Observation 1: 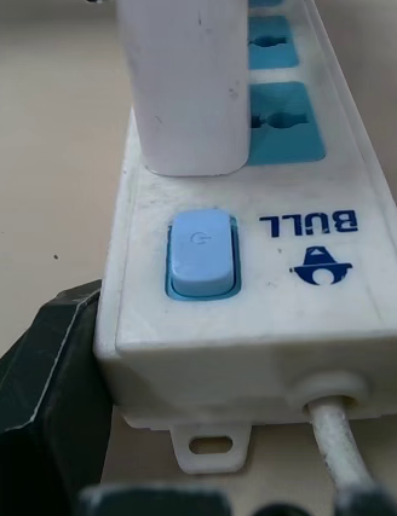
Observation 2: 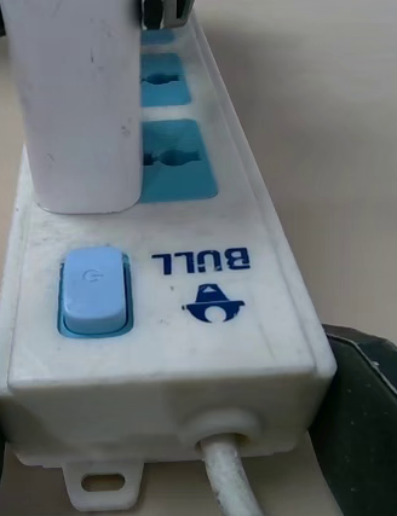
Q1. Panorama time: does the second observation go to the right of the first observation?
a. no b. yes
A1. b

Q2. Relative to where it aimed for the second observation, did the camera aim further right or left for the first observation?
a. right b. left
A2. b

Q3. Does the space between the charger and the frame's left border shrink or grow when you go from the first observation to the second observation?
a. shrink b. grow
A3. a

